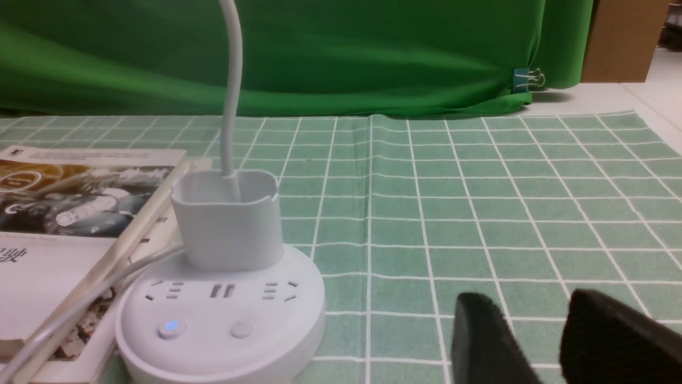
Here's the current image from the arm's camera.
- the spot at pixel column 497, row 90 depth estimate: 65.8 cm
- the spot at pixel column 656, row 226 depth estimate: 44.3 cm
- the spot at pixel column 164, row 364 depth estimate: 28.0 cm
